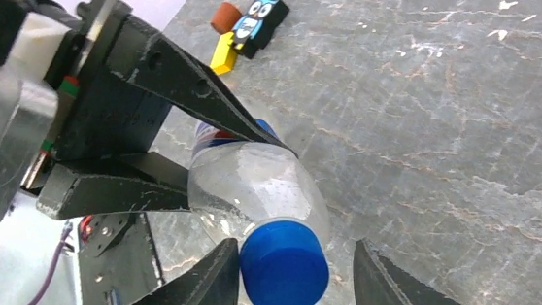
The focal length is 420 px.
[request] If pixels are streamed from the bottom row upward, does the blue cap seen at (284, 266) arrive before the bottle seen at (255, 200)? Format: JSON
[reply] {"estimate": "yes"}
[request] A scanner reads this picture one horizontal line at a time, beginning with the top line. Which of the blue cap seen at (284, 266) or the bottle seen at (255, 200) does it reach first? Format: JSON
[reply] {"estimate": "the bottle"}
